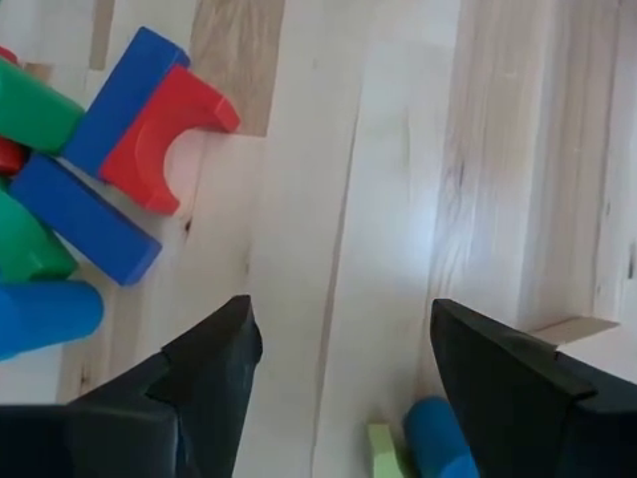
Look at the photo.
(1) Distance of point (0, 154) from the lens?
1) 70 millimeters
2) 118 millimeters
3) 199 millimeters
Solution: 3) 199 millimeters
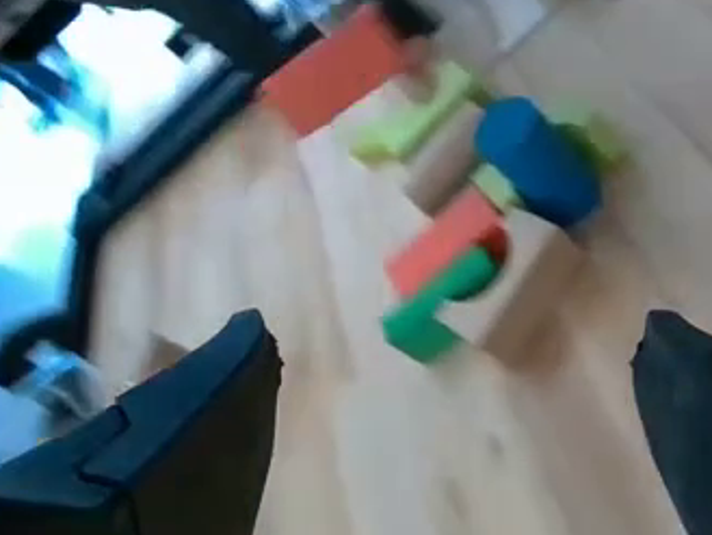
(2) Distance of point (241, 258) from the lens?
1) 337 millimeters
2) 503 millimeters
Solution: 2) 503 millimeters
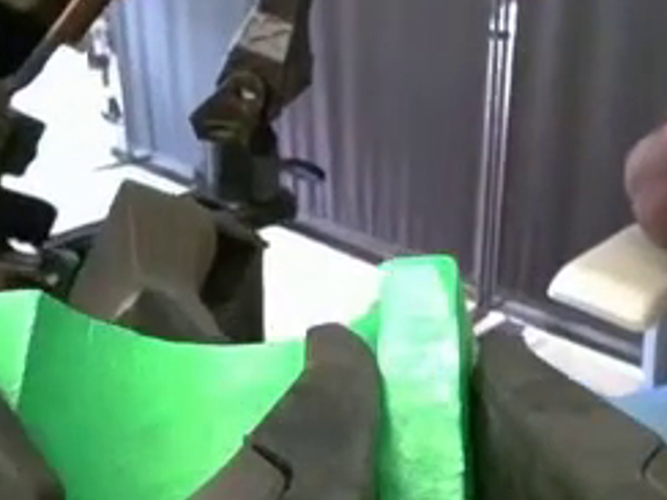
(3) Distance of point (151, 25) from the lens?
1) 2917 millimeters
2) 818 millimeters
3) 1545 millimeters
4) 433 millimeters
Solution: 1) 2917 millimeters
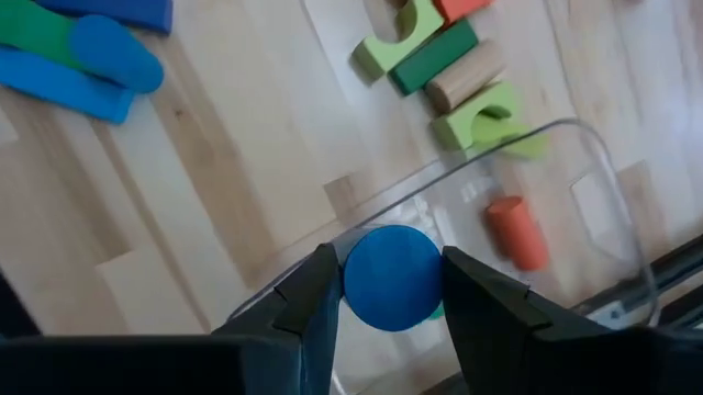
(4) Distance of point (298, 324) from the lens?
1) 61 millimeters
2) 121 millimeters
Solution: 1) 61 millimeters
